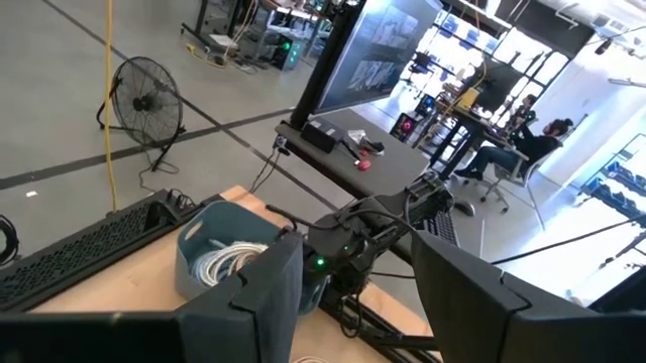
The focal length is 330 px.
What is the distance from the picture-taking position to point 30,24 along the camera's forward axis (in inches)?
111.29

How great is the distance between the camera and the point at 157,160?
6.897ft

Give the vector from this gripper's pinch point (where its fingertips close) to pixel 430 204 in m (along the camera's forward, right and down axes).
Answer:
(0.509, 0.189, 0.017)

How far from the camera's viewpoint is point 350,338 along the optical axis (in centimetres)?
70.1

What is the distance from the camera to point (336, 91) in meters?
0.978

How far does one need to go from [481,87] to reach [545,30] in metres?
1.959

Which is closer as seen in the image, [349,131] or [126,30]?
[349,131]

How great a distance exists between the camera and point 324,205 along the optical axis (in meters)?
2.668

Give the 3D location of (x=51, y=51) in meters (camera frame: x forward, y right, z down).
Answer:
(2.645, -2.239, -1.090)

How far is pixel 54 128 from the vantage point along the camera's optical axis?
1.987 metres

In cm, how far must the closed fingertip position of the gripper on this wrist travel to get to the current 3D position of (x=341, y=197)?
276.1

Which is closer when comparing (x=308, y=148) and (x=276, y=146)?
(x=308, y=148)

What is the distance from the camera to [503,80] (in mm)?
3184

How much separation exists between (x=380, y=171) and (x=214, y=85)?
3.018 metres

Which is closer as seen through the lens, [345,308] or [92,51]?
[345,308]

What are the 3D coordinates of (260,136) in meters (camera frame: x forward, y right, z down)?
(3.114, -0.615, -0.460)

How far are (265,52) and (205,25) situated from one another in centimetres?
90.6

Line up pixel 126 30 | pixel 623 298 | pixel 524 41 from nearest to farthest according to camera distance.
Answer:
pixel 623 298 → pixel 126 30 → pixel 524 41

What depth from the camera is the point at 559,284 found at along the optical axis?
3.272 meters

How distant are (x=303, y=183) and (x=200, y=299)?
2.727 metres

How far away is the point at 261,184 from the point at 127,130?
986 millimetres

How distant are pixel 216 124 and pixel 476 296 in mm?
3072

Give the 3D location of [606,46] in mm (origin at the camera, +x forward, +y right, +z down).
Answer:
(3968, 3444, -1696)

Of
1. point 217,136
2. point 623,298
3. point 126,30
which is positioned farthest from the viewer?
point 126,30

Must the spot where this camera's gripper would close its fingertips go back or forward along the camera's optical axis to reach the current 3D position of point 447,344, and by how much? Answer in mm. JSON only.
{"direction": "back", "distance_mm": 28}

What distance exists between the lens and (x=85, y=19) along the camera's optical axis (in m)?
3.412

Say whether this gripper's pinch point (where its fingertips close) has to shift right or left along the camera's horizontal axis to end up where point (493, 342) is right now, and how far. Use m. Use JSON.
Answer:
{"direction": "right", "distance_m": 0.022}
